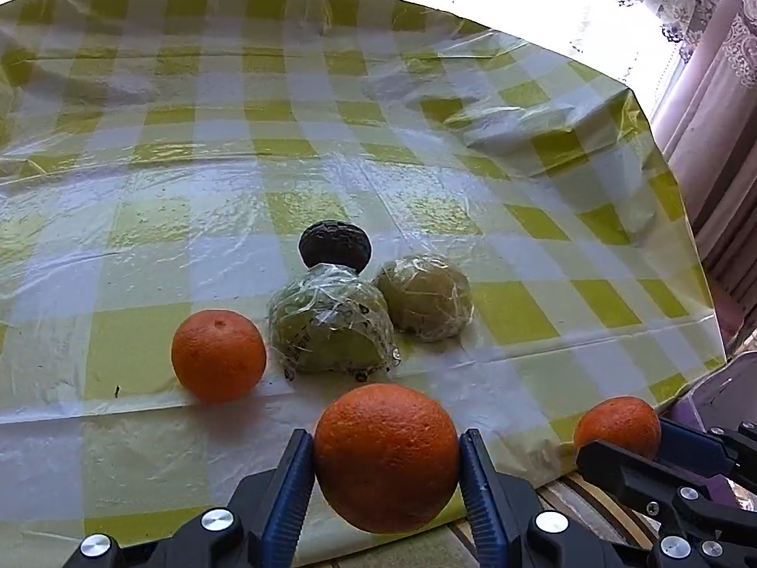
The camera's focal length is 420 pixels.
A robot reported the big orange at [384, 441] as the more distant object compared with the dark wrinkled fruit at [327, 241]. Was that report accurate?
Answer:
no
Of the dark wrinkled fruit at [327, 241] and the big orange at [384, 441], is the dark wrinkled fruit at [327, 241] the one that isn't nearer the camera?
Answer:
yes
